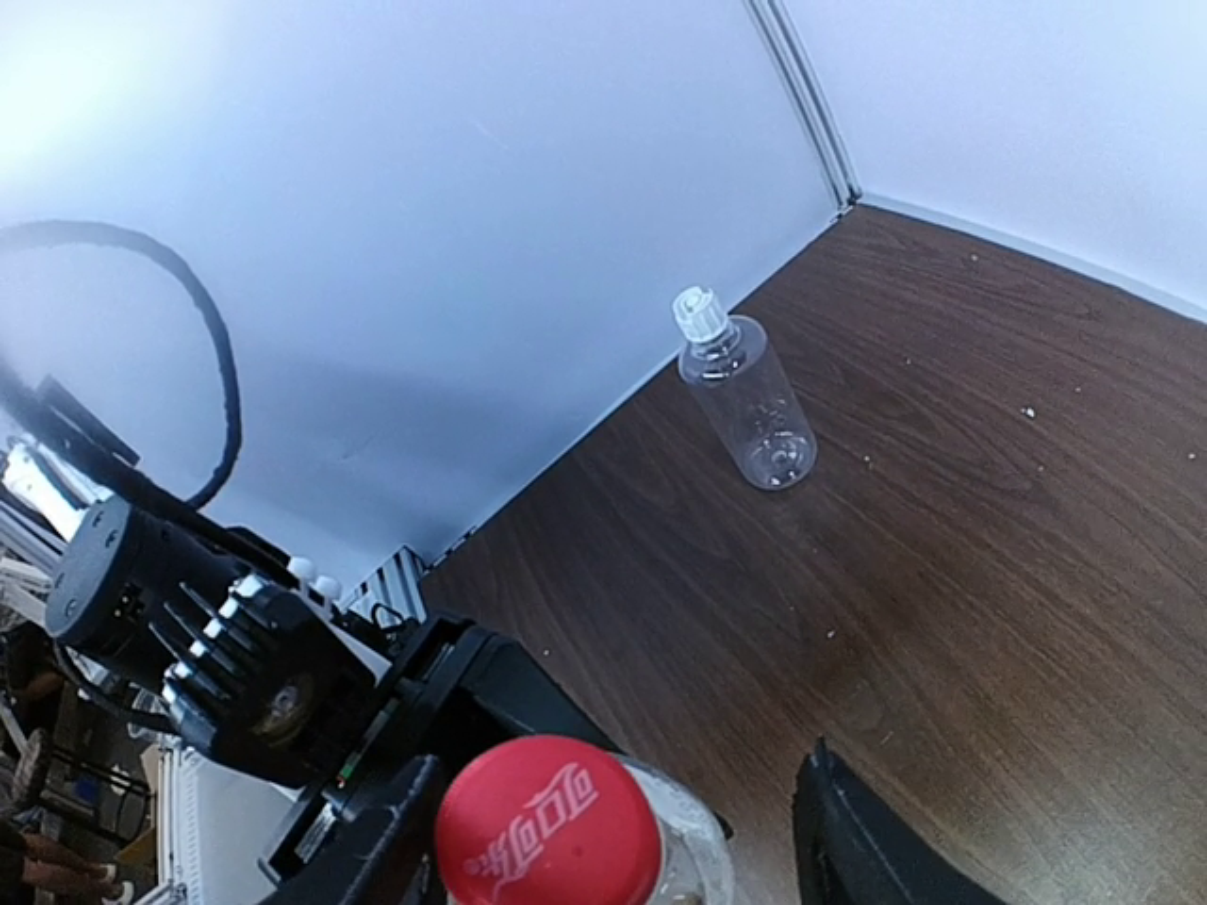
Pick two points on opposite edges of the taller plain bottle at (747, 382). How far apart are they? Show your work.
Physical span: about 6.7 cm
Endpoints: (699, 406), (781, 367)
Apparent span = sqrt((781 - 699)^2 + (406 - 367)^2) = 91 px
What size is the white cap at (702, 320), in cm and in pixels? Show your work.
Physical span: about 3.8 cm
Endpoints: (687, 289), (711, 338)
Apparent span = sqrt((711 - 687)^2 + (338 - 289)^2) = 55 px
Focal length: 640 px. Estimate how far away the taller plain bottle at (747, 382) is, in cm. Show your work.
Depth = focal length * physical span / apparent span = 640 * 6.7 / 91 = 47.1 cm
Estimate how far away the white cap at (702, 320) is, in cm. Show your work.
Depth = focal length * physical span / apparent span = 640 * 3.8 / 55 = 44.2 cm
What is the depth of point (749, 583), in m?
0.479
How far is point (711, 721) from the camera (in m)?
0.420
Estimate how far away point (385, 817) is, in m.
0.071
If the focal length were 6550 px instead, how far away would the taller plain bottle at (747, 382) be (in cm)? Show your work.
Depth = focal length * physical span / apparent span = 6550 * 6.7 / 91 = 482.3 cm
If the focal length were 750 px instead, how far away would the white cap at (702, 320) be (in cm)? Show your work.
Depth = focal length * physical span / apparent span = 750 * 3.8 / 55 = 51.8 cm
